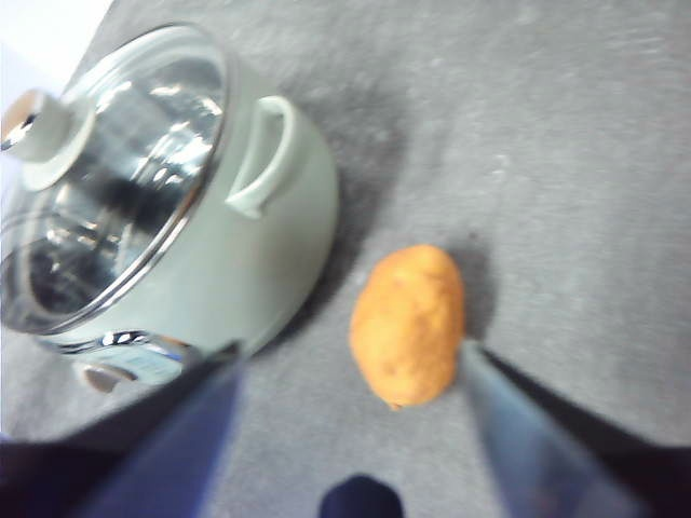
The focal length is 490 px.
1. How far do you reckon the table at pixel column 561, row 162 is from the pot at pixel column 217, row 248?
8.7 inches
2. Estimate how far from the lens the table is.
12.3 inches
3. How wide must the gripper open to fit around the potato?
2.6 inches
